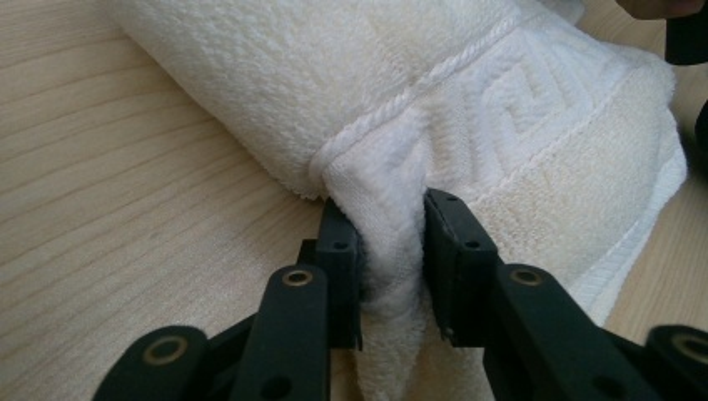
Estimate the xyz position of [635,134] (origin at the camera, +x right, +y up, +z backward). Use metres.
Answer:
(0.101, 0.024, -0.129)

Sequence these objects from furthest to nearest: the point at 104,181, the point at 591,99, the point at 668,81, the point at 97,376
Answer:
the point at 668,81 → the point at 591,99 → the point at 104,181 → the point at 97,376

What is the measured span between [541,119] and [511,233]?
0.041m

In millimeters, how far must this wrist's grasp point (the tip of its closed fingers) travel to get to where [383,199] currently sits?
27

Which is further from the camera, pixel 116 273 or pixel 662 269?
pixel 662 269

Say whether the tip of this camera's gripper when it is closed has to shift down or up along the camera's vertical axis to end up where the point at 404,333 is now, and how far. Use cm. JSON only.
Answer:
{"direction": "down", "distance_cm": 2.5}

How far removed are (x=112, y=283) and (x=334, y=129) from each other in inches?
2.75

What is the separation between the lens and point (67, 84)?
114mm

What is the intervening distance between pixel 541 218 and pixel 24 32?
174mm

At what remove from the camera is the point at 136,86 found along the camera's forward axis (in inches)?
4.78

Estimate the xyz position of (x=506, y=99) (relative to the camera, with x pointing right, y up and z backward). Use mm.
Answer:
(47, 31, -112)

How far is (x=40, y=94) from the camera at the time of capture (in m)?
0.110

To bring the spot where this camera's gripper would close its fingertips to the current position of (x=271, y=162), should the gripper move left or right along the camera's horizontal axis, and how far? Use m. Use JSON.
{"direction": "left", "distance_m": 0.034}

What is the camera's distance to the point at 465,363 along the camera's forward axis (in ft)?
0.285

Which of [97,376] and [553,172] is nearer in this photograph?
[97,376]

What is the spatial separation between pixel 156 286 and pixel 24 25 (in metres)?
0.101

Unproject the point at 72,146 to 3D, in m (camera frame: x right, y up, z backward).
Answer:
(-0.083, 0.016, -0.106)

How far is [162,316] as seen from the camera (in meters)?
0.093

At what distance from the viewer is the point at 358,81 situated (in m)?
0.091

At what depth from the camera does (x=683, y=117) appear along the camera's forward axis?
0.224 m

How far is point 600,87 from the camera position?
130 millimetres

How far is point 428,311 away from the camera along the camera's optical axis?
9.0 centimetres

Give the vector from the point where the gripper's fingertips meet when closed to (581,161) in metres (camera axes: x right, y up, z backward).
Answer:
(0.063, 0.020, -0.001)

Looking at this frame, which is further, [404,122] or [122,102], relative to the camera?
[122,102]

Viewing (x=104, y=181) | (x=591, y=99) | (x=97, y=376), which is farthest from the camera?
(x=591, y=99)

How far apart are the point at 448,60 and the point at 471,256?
0.188 ft
